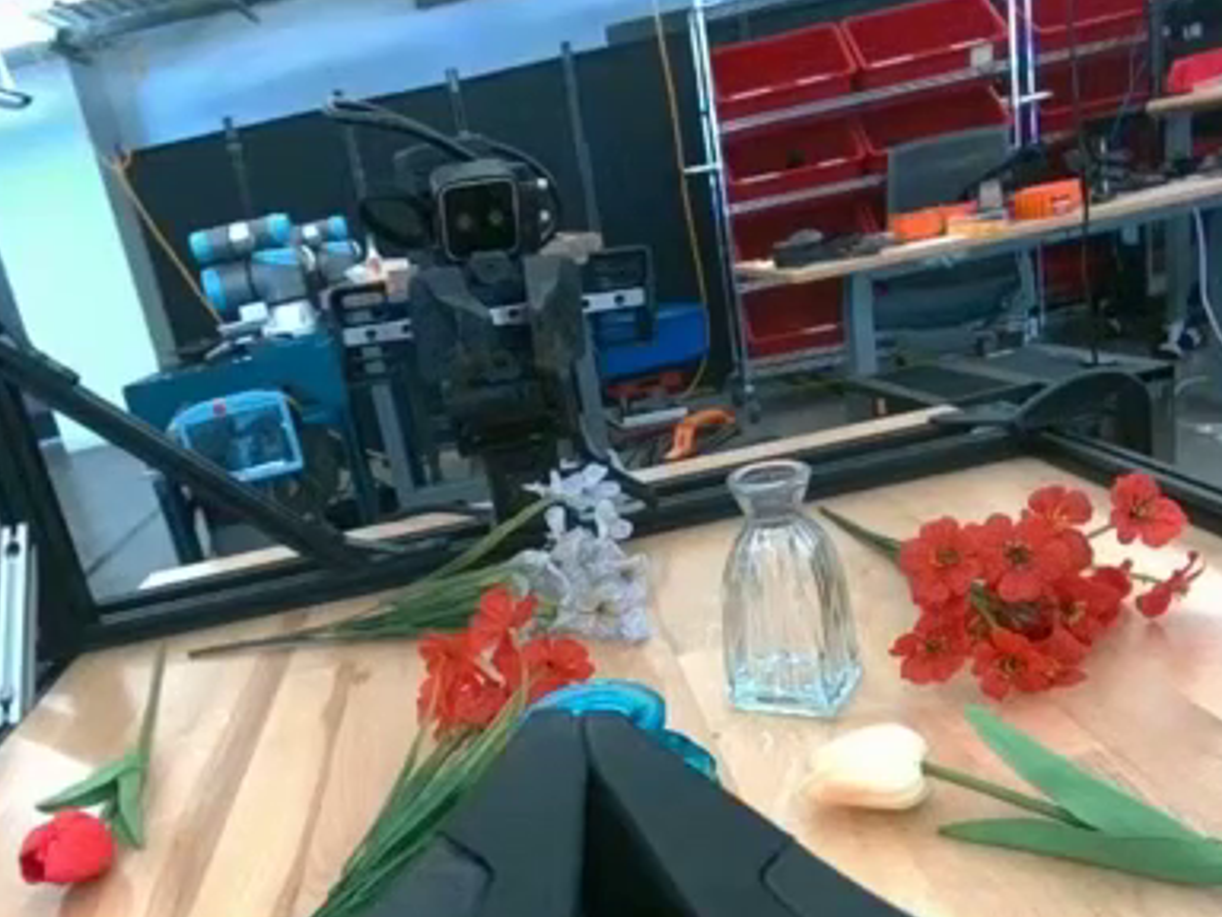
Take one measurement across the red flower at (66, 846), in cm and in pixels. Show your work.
Physical span ~ 3.8 cm
Edges: (23, 846), (112, 846)
Span in pixels = 112 - 23 = 89 px
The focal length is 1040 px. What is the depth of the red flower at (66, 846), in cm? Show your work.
Distance from the camera = focal length * physical span / span in pixels = 1040 * 3.8 / 89 = 44.4 cm
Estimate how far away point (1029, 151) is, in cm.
327.8
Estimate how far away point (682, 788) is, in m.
0.09
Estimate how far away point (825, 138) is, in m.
4.19
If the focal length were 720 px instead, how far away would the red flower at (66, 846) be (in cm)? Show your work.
Distance from the camera = focal length * physical span / span in pixels = 720 * 3.8 / 89 = 30.7 cm
